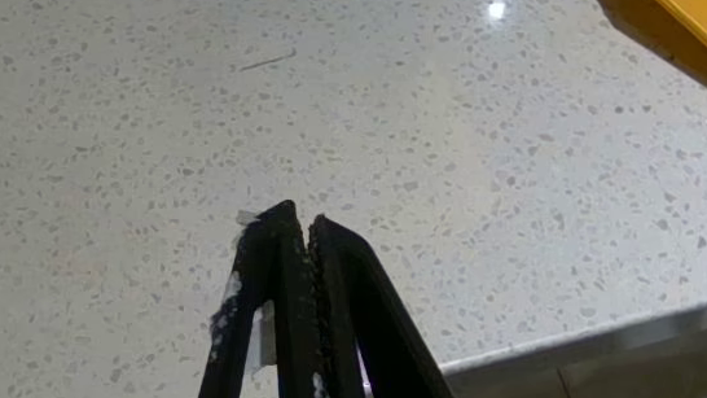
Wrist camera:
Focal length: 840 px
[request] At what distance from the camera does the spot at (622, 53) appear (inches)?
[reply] 15.1 inches
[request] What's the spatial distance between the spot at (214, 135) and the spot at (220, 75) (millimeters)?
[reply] 30 millimeters
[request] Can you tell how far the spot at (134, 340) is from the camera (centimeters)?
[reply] 30.1 centimeters
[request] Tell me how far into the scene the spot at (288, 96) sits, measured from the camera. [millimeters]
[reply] 360 millimeters
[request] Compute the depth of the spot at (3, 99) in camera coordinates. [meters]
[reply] 0.351 meters
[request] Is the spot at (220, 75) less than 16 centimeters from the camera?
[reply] no
